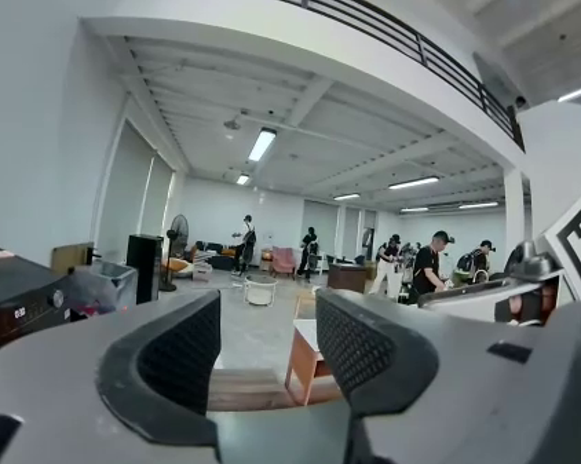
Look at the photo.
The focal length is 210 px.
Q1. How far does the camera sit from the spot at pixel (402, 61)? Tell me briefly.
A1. Close to 135 centimetres.

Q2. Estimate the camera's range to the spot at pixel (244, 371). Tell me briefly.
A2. Depth: 188 centimetres.

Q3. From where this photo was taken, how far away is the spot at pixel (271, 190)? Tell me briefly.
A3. Roughly 573 centimetres from the viewpoint.

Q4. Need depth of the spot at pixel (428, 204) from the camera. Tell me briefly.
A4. Looks like 522 centimetres.

